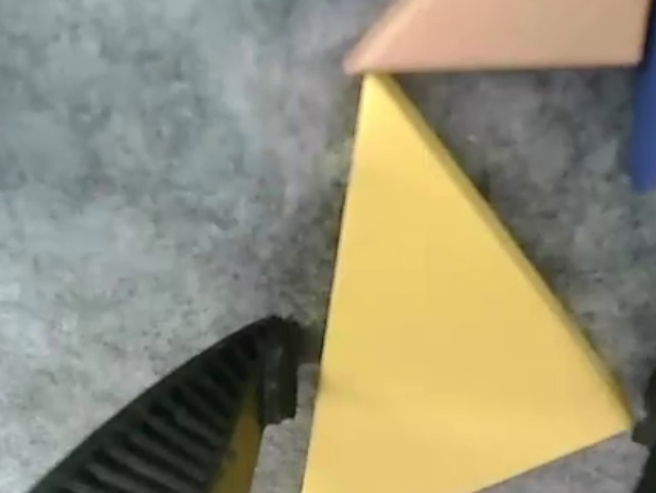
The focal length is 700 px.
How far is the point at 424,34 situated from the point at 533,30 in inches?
0.54

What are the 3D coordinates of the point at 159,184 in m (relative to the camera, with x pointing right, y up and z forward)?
(-0.027, 0.010, 0.112)

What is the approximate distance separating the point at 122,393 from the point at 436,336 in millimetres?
61

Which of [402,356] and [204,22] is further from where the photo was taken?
[402,356]

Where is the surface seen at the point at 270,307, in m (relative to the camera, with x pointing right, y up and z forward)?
(-0.010, -0.011, 0.122)

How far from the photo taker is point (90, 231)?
0.117 metres

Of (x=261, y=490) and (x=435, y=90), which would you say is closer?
(x=435, y=90)

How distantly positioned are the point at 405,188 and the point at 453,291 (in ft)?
0.067

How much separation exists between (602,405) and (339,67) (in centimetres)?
7.4

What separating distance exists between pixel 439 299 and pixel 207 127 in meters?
0.046

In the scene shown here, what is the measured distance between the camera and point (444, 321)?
117 millimetres

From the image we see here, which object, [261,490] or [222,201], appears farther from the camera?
[261,490]

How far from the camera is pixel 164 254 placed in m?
0.119

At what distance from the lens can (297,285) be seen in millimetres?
119

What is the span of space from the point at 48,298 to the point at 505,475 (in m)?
0.090

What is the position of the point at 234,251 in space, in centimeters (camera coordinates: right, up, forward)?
(-1.6, -0.1, 11.7)

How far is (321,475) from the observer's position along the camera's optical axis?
0.138m

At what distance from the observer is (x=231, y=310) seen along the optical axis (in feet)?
0.403

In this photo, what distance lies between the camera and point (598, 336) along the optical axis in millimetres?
120

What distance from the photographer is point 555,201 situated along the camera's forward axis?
0.107 m

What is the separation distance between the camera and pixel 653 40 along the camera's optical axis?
3.50 inches
